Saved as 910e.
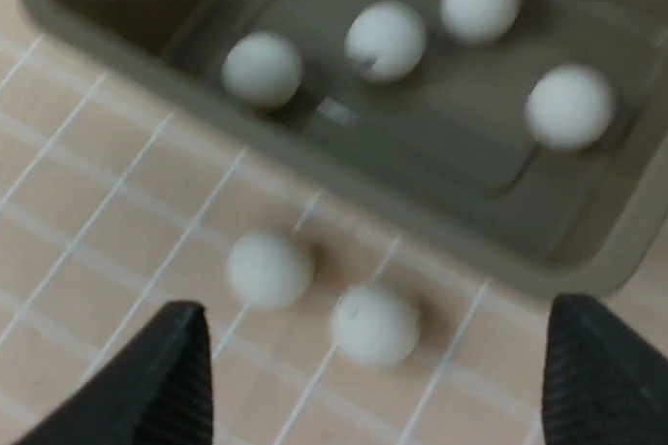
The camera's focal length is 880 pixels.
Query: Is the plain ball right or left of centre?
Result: right
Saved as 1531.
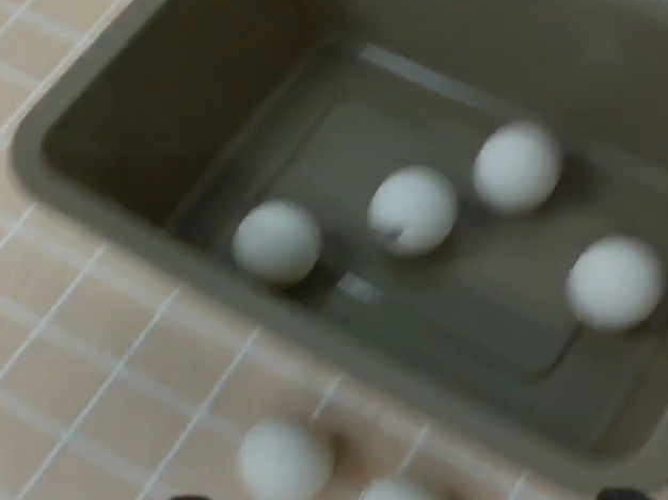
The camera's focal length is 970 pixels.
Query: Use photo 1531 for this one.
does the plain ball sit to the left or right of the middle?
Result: right
